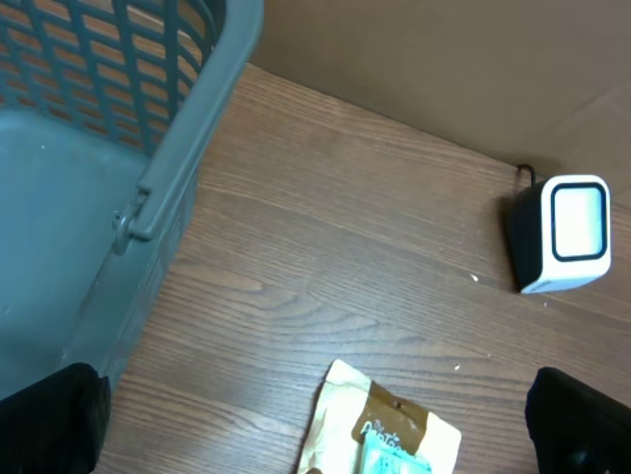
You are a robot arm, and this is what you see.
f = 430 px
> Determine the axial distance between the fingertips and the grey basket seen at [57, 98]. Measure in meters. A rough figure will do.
0.33 m.
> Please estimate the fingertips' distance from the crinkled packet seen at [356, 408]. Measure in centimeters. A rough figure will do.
35 cm.
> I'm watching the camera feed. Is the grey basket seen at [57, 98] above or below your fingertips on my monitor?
Above.
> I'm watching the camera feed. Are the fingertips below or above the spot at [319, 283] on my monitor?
Below.
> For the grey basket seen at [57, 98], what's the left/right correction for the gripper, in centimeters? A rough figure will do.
Left by 23 cm.
